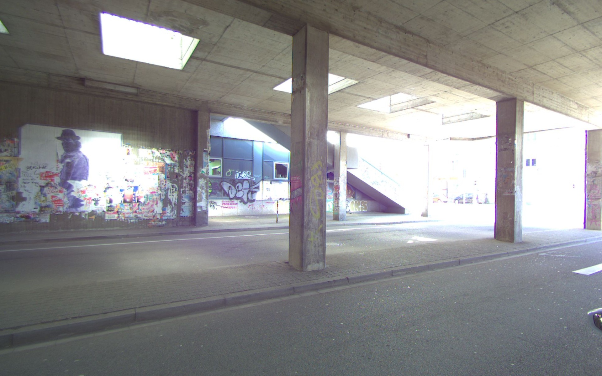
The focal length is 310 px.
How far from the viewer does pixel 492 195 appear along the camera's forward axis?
31.1ft

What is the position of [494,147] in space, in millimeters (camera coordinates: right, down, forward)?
(5849, -1271, 9451)

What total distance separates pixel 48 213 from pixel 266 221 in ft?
25.1

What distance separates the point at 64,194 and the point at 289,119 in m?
9.07

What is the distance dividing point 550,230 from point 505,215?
12.8ft

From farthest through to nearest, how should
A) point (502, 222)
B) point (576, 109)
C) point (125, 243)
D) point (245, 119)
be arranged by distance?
point (245, 119) > point (576, 109) > point (502, 222) > point (125, 243)

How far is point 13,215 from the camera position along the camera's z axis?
9.54m

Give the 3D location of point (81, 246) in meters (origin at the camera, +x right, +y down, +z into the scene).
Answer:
(-5.65, 1.37, 7.88)

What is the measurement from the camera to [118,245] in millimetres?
7961

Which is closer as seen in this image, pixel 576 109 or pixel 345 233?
pixel 345 233

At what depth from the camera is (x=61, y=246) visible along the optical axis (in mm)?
7721

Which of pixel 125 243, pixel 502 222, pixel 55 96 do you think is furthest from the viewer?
pixel 55 96

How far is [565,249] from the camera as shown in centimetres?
791

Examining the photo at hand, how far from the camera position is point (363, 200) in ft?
71.0

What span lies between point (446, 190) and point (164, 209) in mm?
51591

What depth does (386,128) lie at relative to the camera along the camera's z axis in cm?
1769

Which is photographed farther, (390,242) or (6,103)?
(6,103)

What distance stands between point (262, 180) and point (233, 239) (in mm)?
8718

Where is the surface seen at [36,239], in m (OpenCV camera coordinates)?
(-7.67, 1.36, 8.86)

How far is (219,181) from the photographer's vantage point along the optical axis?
1636 cm

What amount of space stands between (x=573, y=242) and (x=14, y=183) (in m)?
17.1

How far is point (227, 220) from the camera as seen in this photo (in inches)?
539

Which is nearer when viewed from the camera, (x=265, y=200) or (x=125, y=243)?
(x=125, y=243)
